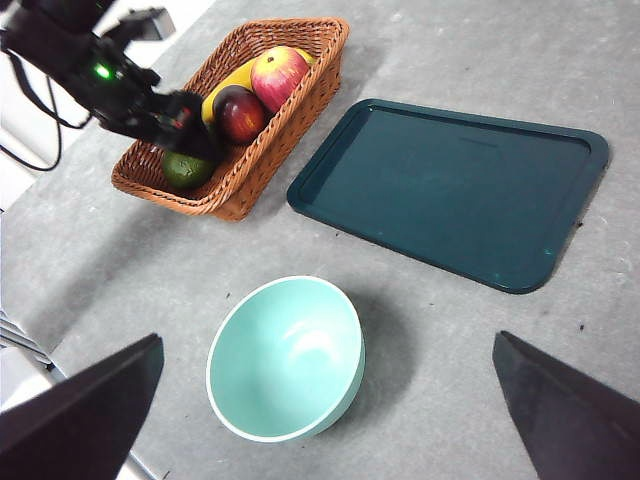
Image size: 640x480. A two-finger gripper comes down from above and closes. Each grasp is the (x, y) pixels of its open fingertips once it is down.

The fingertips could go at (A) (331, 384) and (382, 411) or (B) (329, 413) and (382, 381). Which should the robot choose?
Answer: A

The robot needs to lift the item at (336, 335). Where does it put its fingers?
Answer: [[325, 340], [354, 279]]

